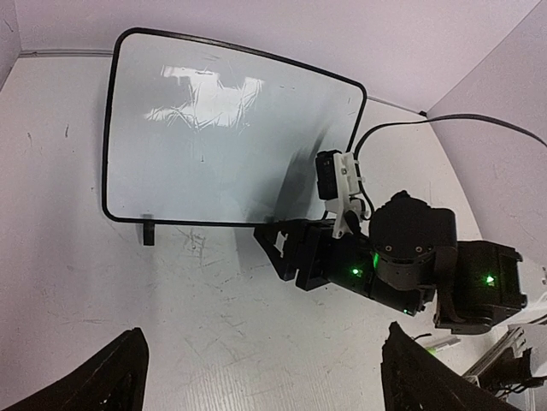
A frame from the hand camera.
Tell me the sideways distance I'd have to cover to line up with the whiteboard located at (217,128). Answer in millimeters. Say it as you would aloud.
left by fifty-four millimetres
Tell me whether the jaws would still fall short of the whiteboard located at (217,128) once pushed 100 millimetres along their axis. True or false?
true
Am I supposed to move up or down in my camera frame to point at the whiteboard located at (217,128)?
up
